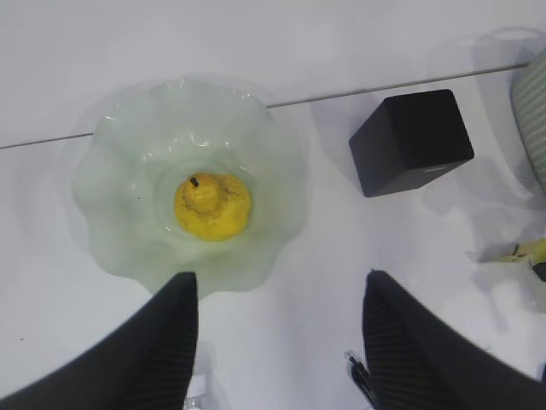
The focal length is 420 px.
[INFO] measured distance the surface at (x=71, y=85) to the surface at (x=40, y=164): 94 mm
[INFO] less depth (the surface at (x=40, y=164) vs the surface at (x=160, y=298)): the surface at (x=160, y=298)
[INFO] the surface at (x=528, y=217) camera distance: 506 mm
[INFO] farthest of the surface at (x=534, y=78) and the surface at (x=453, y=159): the surface at (x=534, y=78)
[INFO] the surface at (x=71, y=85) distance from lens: 462 mm
